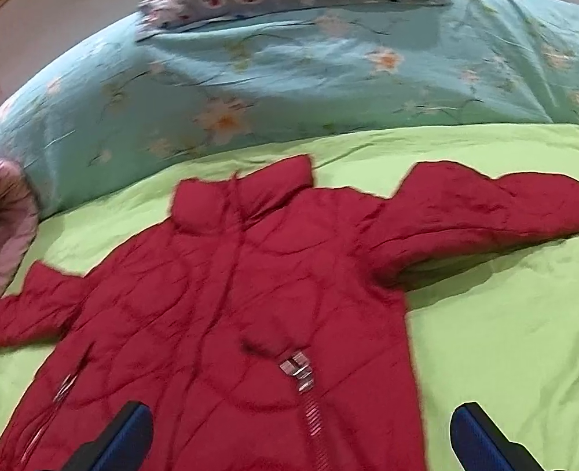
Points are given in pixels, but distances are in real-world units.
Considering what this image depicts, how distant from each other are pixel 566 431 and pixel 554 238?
0.258 meters

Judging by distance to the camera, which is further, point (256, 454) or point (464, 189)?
point (464, 189)

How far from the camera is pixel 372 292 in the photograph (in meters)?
0.348

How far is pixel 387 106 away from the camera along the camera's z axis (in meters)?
0.631

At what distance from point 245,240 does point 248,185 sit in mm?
104

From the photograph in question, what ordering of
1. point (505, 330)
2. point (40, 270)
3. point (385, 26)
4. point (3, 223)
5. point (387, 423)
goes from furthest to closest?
1. point (3, 223)
2. point (385, 26)
3. point (40, 270)
4. point (505, 330)
5. point (387, 423)

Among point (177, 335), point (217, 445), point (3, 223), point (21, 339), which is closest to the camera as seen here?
point (217, 445)

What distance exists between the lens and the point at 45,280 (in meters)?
0.497

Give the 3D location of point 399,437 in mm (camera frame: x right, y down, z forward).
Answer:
(78, 138, 211)

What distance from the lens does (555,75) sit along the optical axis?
529mm

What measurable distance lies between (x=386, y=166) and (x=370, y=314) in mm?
347

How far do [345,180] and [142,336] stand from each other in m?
0.402

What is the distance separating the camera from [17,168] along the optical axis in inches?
27.34

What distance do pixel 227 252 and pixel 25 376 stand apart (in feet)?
1.292

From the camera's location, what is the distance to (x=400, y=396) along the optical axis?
0.239 m

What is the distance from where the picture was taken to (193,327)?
1.299 feet

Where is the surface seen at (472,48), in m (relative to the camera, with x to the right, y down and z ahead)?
(0.352, -0.392, 0.576)

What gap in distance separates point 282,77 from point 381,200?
12.40 inches

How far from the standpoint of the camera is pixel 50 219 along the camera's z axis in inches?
31.08

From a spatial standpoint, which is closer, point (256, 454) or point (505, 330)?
point (256, 454)

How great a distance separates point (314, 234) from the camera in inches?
18.28

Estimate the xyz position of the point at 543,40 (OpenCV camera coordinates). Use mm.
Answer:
(504, -435, 513)
